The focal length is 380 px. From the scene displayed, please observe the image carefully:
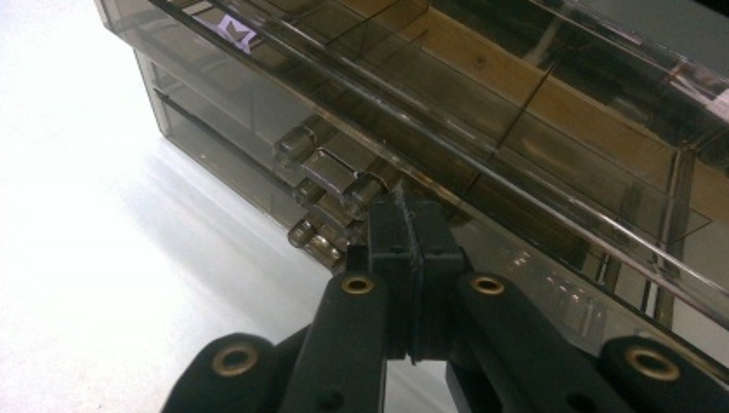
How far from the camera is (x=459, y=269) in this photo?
7.7 cm

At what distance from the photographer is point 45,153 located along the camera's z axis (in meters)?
0.19

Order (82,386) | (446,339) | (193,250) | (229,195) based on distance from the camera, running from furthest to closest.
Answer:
(229,195) → (193,250) → (82,386) → (446,339)

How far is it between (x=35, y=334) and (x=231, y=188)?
0.323 feet

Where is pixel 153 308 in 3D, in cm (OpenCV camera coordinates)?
(-9.0, 4.3, 15.9)

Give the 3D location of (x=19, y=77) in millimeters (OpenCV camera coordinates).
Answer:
(-194, -73, 210)

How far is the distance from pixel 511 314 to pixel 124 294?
0.16 m

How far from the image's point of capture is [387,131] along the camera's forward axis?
3.70 inches

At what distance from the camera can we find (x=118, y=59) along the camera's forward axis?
0.23 metres

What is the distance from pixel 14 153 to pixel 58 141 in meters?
0.02

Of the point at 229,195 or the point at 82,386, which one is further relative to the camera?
the point at 229,195

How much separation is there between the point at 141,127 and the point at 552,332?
0.731ft

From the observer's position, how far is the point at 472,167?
0.287 feet

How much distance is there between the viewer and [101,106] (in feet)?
0.69

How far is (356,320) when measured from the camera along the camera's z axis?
0.06 meters

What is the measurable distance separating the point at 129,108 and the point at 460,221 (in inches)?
8.14

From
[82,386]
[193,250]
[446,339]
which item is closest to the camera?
[446,339]

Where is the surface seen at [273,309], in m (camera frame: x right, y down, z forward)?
(-0.041, 0.046, 0.169)

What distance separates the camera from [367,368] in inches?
2.09

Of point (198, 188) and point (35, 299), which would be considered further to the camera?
point (198, 188)

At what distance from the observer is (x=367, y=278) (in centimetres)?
7.3

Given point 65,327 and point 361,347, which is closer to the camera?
point 361,347

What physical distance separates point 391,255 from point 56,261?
0.16 meters
